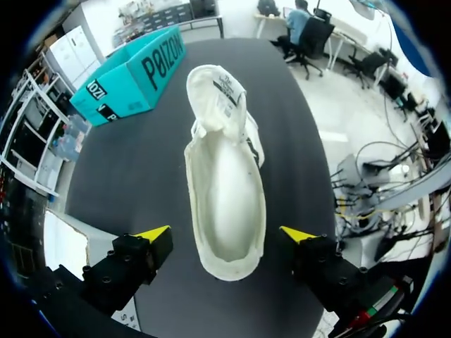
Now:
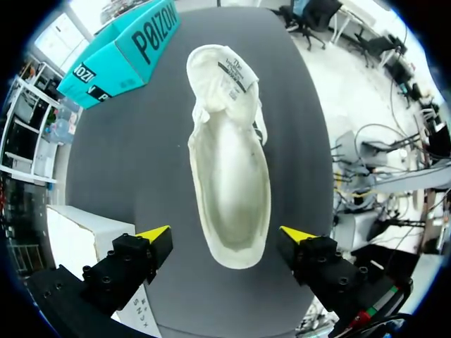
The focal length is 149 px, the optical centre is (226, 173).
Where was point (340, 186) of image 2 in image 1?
[344, 211]
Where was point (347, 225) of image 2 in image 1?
[353, 249]
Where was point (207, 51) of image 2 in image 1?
[203, 70]
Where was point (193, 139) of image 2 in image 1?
[189, 148]
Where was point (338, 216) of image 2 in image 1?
[344, 241]
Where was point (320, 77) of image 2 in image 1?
[319, 105]
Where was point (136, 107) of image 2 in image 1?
[142, 129]
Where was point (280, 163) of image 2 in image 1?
[277, 182]
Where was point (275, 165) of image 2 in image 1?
[272, 184]
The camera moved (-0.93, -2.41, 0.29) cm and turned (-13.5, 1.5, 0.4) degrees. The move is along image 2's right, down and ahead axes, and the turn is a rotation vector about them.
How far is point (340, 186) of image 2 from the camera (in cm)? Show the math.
Match in image 1: (344, 211)
Lens distortion: too large to triangulate
Estimated depth ≈ 78.7 cm
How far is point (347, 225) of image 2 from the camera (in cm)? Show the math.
Match in image 1: (353, 249)
Lens distortion: too large to triangulate
Estimated depth ≈ 65.6 cm
